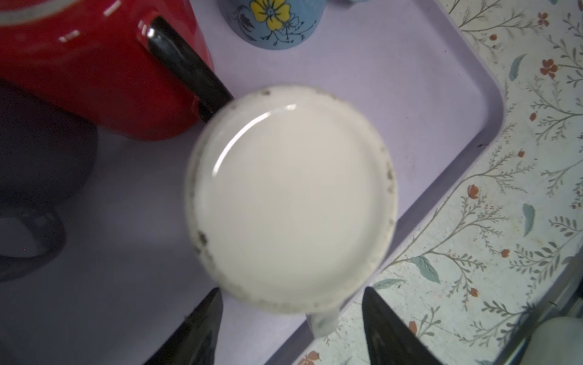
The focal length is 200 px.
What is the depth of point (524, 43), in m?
0.193
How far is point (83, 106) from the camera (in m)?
0.090
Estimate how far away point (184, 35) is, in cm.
9.9
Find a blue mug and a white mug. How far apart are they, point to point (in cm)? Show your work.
Blue mug: at (274, 24), depth ≈ 13.5 cm
White mug: at (290, 196), depth ≈ 5.1 cm
Difference across the image ≈ 10.1 cm
Depth difference = 13.5 - 5.1 = 8.4 cm
Total distance = sqrt(difference across the image^2 + depth difference^2) = sqrt(10.1^2 + 8.4^2) = 13.1 cm
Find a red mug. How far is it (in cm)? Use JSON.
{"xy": [96, 56], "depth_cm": 7.1}
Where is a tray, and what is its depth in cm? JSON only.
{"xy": [102, 306], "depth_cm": 13.1}
